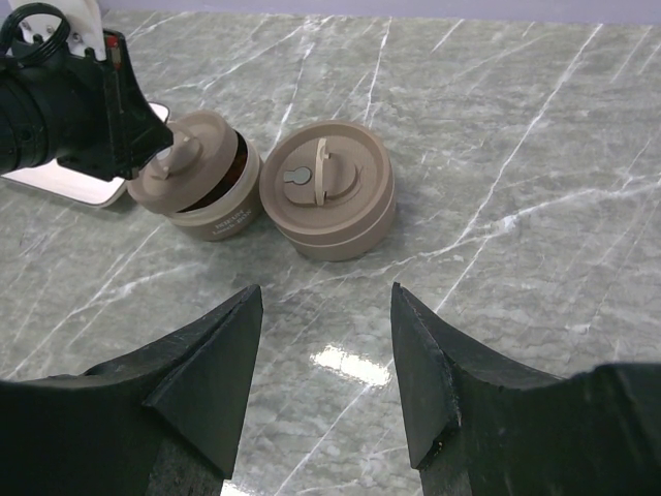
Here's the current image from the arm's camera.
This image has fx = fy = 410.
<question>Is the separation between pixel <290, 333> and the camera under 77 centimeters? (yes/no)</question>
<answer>yes</answer>
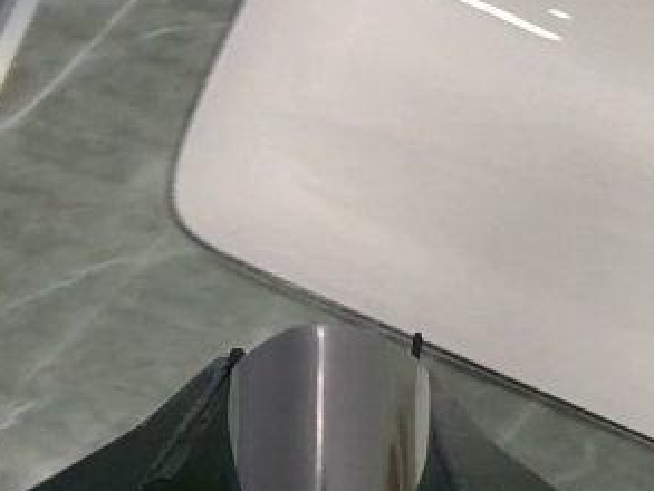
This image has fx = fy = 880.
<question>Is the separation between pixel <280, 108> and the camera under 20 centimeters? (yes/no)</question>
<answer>no</answer>
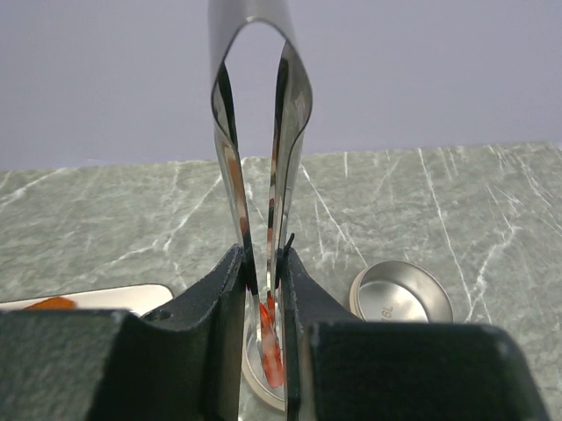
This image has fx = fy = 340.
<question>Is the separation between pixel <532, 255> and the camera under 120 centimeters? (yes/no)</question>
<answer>yes</answer>
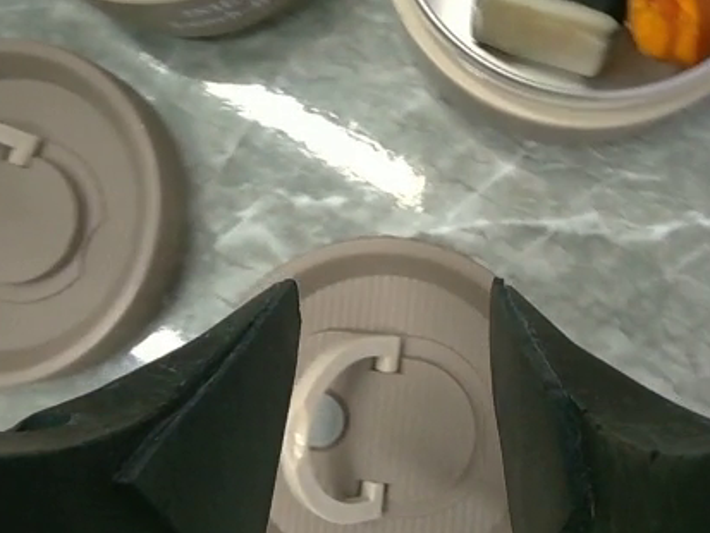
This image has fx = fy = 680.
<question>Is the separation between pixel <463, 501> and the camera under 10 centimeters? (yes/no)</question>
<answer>no</answer>
